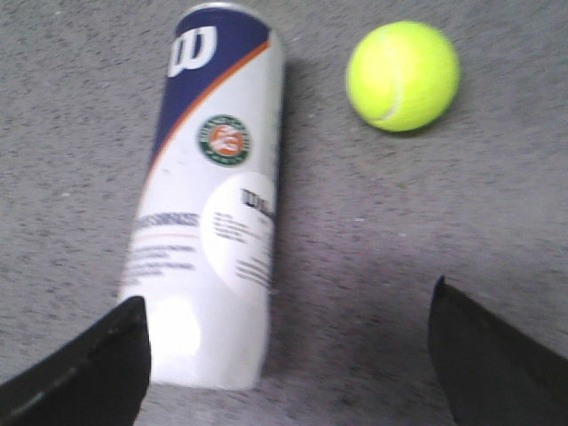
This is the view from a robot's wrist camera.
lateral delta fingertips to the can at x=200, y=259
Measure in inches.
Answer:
Looks like 1.6 inches left.
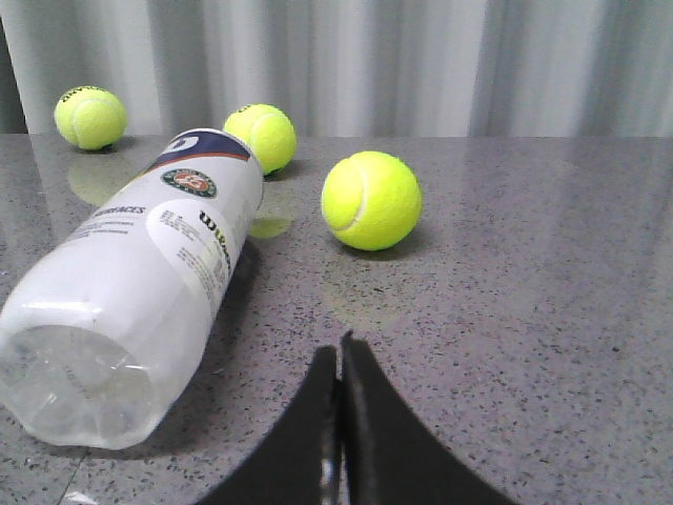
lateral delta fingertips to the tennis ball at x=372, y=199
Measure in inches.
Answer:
Looks like 0.8 inches right.
